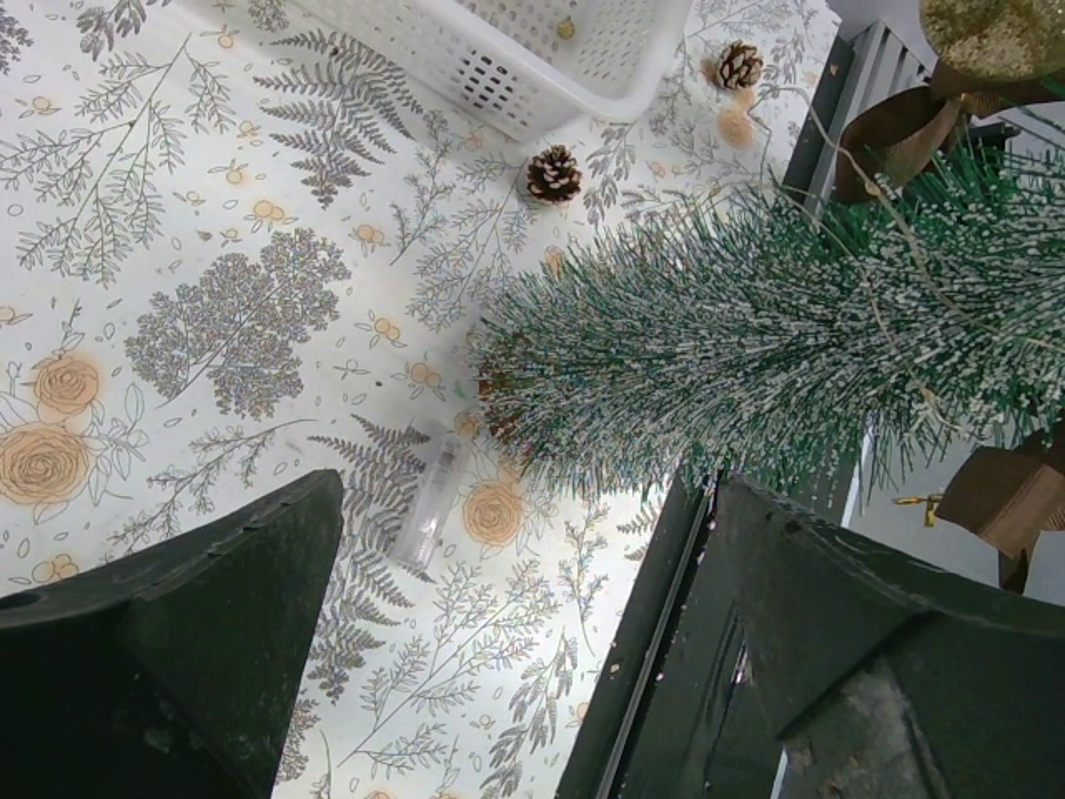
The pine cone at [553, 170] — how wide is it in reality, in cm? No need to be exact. about 4 cm
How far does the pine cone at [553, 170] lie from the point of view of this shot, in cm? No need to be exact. about 44 cm
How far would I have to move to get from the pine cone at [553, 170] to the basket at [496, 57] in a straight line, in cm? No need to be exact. about 10 cm
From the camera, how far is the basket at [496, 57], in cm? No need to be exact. about 35 cm
